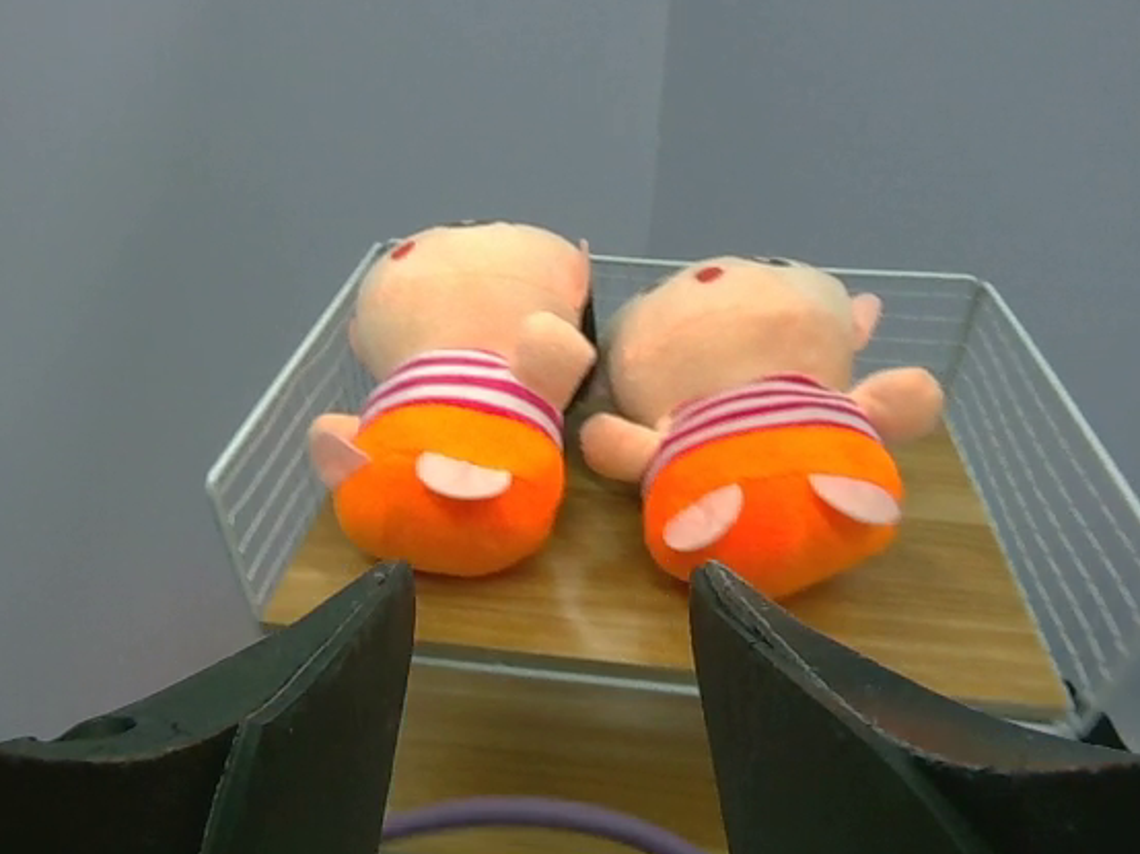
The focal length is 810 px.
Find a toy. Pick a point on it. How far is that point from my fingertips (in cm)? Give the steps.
Where the fingertips would meet: pixel (547, 575), depth ≈ 14.9 cm
Toy: pixel (766, 474), depth ≈ 27.1 cm
Forward = object depth − fingertip depth = 27.1 − 14.9 = 12.2 cm
Right of the fingertips ≈ 7.2 cm
Down from the fingertips ≈ -1.9 cm
Distance = √(forward² + right² + down²) = √(12.2² + 7.2² + (-1.9)²) = 14.3 cm
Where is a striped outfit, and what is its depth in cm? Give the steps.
Location: (778, 402)
Opposite edges: (661, 442), (852, 401)
Span in the image = √((852 − 661)² + (442 − 401)²) = 195 px
Real span ≈ 7.2 cm
Distance = focal length × real span ÷ span in the image = 810 × 7.2 ÷ 195 = 29.9 cm
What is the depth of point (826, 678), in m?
0.089
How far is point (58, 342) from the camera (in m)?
0.505
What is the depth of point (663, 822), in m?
0.413
